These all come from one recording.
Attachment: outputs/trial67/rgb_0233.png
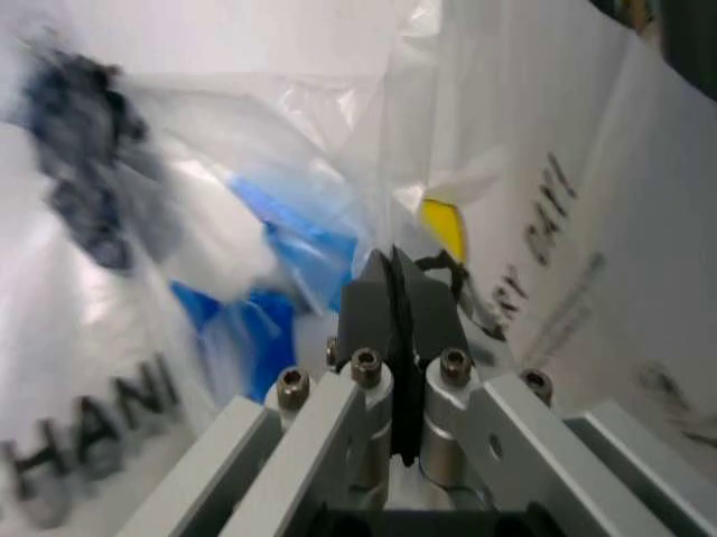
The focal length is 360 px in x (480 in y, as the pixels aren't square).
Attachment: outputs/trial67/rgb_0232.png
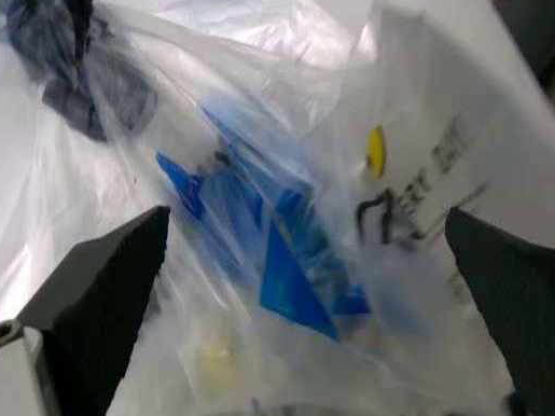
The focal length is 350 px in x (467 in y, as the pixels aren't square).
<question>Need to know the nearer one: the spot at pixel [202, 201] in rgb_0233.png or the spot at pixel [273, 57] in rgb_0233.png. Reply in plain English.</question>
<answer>Closer: the spot at pixel [202, 201] in rgb_0233.png</answer>
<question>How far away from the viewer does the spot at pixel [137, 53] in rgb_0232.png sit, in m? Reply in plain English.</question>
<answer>The camera is 0.272 m from the spot at pixel [137, 53] in rgb_0232.png.</answer>
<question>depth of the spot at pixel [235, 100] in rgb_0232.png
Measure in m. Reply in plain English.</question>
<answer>The depth is 0.280 m.</answer>
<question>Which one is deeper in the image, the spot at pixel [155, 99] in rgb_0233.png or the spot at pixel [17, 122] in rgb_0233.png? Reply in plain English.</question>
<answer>The spot at pixel [155, 99] in rgb_0233.png sits farther back.</answer>
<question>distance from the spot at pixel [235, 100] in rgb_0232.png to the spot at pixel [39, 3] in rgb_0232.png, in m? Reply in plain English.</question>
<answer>roughly 0.147 m</answer>
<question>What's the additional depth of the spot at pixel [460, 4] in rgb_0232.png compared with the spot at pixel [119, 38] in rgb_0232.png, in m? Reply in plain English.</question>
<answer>Around 0.245 m deeper.</answer>
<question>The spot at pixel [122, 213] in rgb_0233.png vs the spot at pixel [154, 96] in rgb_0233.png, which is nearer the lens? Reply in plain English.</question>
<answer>I'd say the spot at pixel [122, 213] in rgb_0233.png.</answer>
